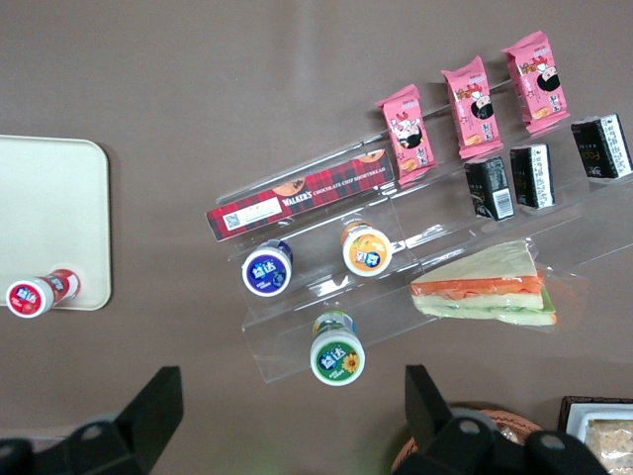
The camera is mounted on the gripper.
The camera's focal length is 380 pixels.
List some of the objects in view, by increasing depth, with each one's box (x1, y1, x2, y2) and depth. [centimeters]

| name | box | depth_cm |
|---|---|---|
| wrapped sandwich | [410, 240, 557, 326] | 36.8 |
| packaged food | [311, 311, 365, 386] | 37.9 |
| packaged food | [341, 221, 393, 277] | 42.5 |
| packaged food | [241, 239, 293, 297] | 42.7 |
| packaged food | [571, 114, 633, 179] | 43.9 |
| packaged food | [510, 143, 555, 209] | 44.0 |
| packaged food | [464, 156, 514, 221] | 44.4 |
| packaged food | [207, 149, 394, 241] | 47.2 |
| pink snack package | [501, 31, 570, 134] | 49.4 |
| pink snack package | [377, 84, 436, 185] | 50.3 |
| pink snack package | [442, 55, 502, 159] | 50.7 |
| packaged food | [6, 269, 80, 319] | 52.4 |
| white tray | [0, 136, 111, 311] | 58.8 |
| brown wicker basket | [392, 409, 542, 473] | 59.5 |
| white tray | [566, 403, 633, 442] | 59.8 |

